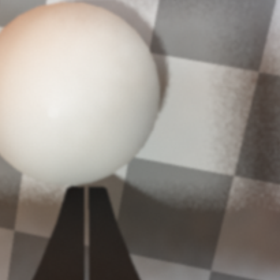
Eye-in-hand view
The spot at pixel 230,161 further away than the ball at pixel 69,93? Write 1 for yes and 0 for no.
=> 1
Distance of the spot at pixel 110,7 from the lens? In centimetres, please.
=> approximately 14.4 cm
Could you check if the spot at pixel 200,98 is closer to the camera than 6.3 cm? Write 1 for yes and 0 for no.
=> 0
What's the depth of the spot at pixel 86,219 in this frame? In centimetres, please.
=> approximately 16.0 cm
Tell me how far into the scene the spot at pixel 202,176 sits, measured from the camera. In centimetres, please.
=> approximately 15.6 cm
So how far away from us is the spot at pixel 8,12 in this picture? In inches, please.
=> approximately 5.7 in
